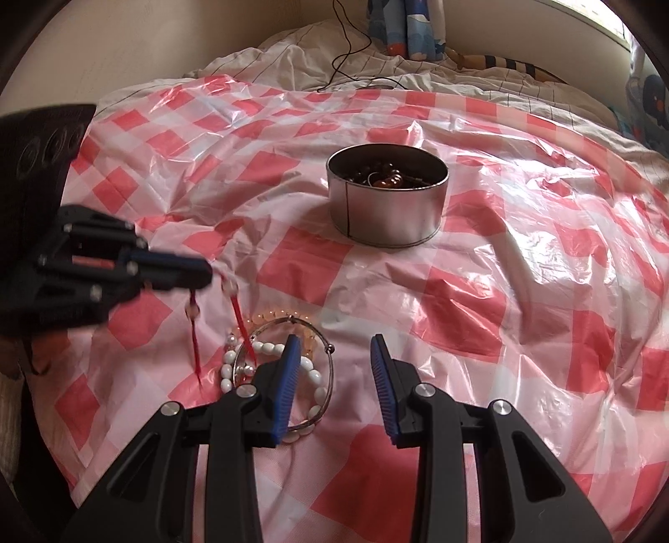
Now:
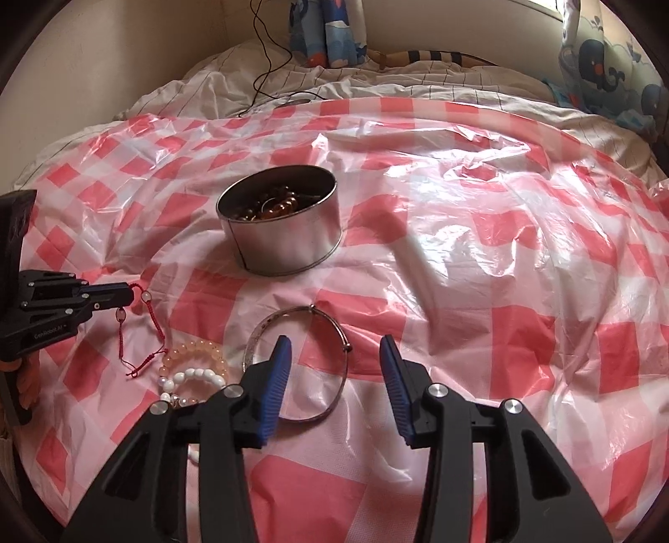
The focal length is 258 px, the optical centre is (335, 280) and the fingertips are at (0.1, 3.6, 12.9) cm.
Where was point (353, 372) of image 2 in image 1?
[458, 349]
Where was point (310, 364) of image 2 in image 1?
[422, 337]
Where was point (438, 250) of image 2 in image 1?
[532, 250]
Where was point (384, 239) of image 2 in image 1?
[483, 231]
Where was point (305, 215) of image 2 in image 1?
[421, 193]
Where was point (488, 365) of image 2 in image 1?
[567, 359]
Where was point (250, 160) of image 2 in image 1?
[345, 132]
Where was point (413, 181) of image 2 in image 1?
[503, 183]
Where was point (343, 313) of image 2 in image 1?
[455, 291]
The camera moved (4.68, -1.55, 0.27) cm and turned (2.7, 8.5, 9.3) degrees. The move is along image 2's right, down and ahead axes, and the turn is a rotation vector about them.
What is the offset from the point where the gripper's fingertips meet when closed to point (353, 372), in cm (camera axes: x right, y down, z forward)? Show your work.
Same point in image 1: (458, 349)
Lens distortion: too large to triangulate
Depth ≈ 13.2 cm
Right of the camera ≈ 1.0 cm
Down from the camera ≈ 5.0 cm
Offset = (right, down, depth) - fingertips = (1.0, 5.0, 13.2) - (0.1, 3.6, 12.9) = (0.9, 1.4, 0.3) cm
Between the fingers? maybe
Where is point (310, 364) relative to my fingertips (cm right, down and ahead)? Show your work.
Same point in image 1: (422, 337)
Lens distortion: small
With the camera's turn undone = (422, 337) rotated by (-2.7, -8.5, -9.3) degrees = (391, 336)
Shift in x = 391 - 310 = 81 px
Pixels from centre = 391 - 335 = 56 px
Depth = (focal length · move right - pixels from centre · move ahead) / shift = (258 · 4.68 - 56 · 0.27) / 81 = (1207.44 - 15.12) / 81 = 1192.32 / 81 = 14.7 cm
Right of the camera ≈ -1.5 cm
Down from the camera ≈ 5.0 cm
Offset = (right, down, depth) - fingertips = (-1.5, 5.0, 14.7) - (0.1, 3.6, 12.9) = (-1.6, 1.4, 1.8) cm
Between the fingers? maybe
